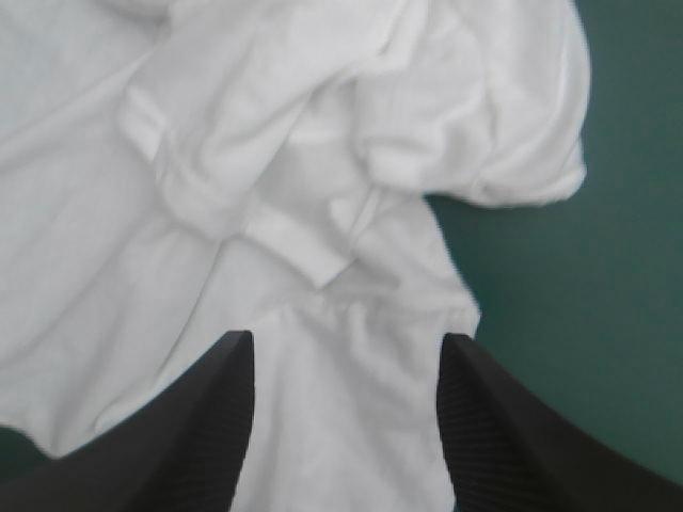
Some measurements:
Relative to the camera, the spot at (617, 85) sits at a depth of 22.4 centimeters.
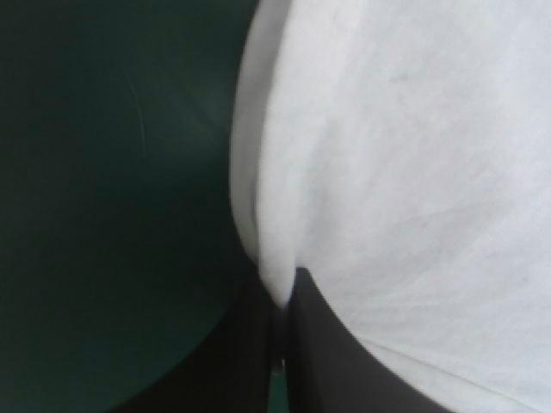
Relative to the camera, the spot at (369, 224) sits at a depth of 11.5 centimeters.
